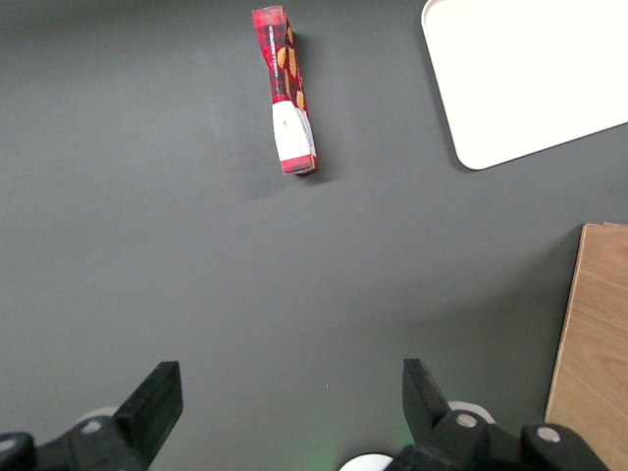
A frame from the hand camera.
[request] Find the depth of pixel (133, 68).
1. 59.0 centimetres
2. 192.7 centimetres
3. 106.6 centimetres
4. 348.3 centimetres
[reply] 1.
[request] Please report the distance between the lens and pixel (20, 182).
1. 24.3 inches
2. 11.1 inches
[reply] 1.
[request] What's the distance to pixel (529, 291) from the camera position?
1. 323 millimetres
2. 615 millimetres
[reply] 2.
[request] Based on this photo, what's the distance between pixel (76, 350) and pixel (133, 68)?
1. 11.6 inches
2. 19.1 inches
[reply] 2.
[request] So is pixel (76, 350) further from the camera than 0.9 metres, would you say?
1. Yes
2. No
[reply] 2.
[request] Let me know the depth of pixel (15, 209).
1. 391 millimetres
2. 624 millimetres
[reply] 2.
